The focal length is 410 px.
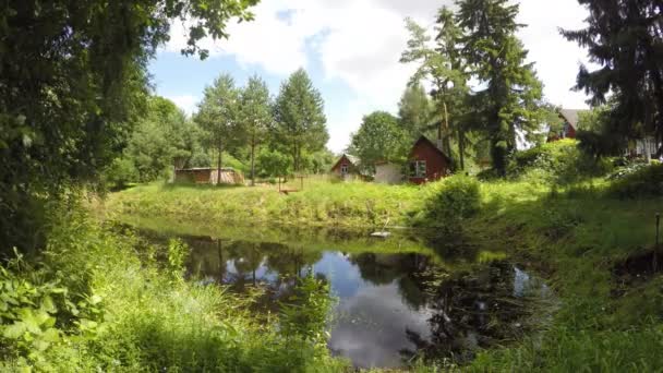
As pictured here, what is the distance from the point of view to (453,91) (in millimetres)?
29609

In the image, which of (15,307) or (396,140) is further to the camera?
(396,140)

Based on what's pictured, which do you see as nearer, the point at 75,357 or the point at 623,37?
the point at 75,357

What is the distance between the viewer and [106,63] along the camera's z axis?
4184mm

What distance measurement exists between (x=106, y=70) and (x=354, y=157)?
47170mm

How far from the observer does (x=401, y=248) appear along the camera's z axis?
14938 mm

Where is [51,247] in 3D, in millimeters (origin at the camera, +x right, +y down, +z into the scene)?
(-3022, 654, 4402)

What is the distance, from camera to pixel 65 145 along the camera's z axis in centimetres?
407

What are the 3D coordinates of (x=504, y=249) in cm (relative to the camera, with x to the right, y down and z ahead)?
(541, 196, 1274)

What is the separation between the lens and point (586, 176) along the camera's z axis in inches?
719

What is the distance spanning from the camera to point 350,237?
1759 centimetres

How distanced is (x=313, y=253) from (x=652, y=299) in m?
10.5

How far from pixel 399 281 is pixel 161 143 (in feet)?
98.0

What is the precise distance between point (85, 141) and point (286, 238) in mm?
13509

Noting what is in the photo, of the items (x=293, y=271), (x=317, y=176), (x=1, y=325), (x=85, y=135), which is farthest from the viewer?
(x=317, y=176)

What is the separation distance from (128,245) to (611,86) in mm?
13603

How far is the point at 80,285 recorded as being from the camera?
442cm

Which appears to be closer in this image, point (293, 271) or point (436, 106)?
point (293, 271)

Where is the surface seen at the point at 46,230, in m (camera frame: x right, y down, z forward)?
(-3.05, 0.47, 4.36)

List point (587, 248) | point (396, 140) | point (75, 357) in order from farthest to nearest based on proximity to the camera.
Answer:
point (396, 140) → point (587, 248) → point (75, 357)

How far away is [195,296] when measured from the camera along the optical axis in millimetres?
7012

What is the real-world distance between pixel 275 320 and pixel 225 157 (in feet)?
139

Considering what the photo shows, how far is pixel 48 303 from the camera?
3.39 meters
